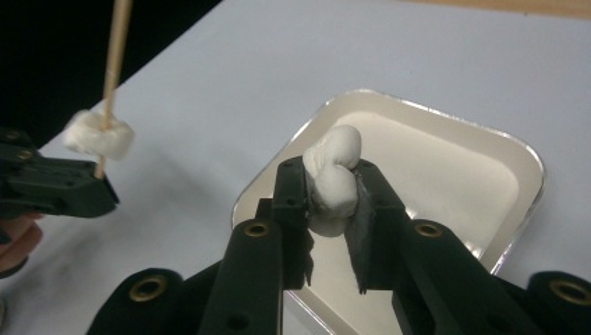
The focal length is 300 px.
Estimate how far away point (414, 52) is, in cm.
27.0
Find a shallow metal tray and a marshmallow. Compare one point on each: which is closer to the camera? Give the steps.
Shallow metal tray: at (520, 164), depth ≈ 17.3 cm
Marshmallow: at (333, 183), depth ≈ 8.9 cm
Compare the depths: 8.9 < 17.3
Closer: marshmallow
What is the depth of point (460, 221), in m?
0.175
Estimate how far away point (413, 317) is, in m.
0.066
